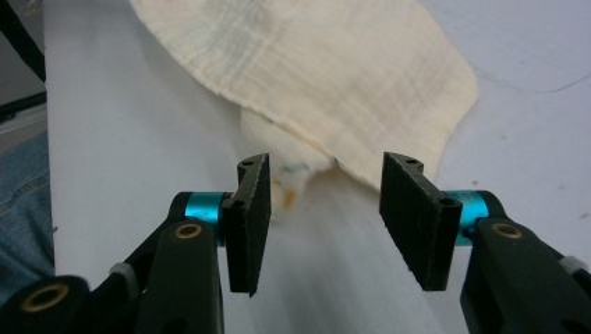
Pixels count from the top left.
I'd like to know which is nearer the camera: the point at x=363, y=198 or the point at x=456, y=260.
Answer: point at x=456, y=260
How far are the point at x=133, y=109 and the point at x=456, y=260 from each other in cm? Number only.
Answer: 20.7
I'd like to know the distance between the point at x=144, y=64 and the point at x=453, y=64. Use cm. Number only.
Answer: 21.8
